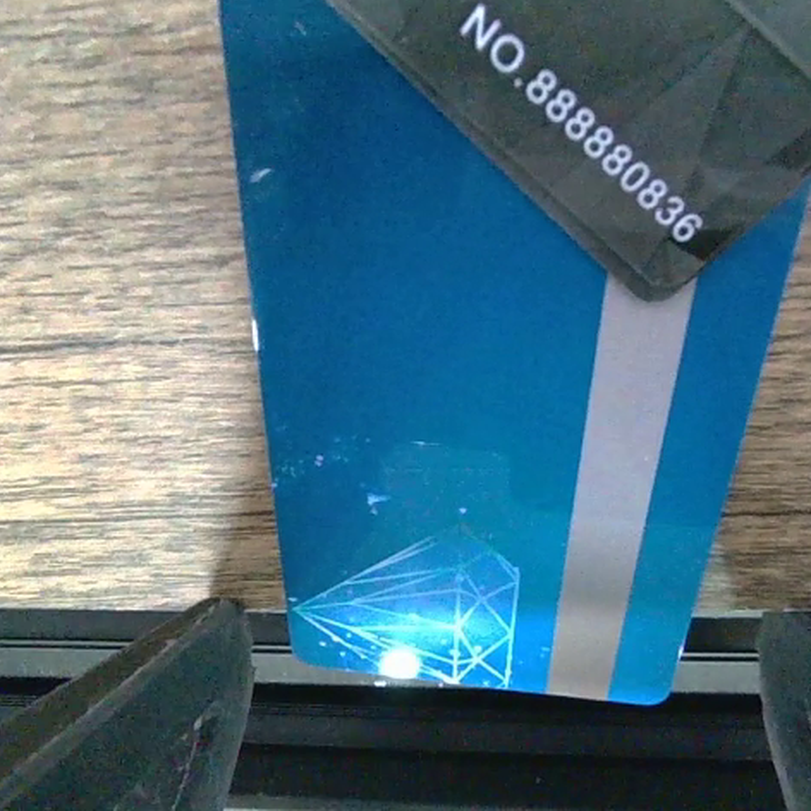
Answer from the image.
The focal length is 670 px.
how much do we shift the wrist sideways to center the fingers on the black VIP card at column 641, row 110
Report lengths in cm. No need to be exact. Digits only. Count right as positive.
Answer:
+1
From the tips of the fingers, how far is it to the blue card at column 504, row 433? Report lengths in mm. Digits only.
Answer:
36
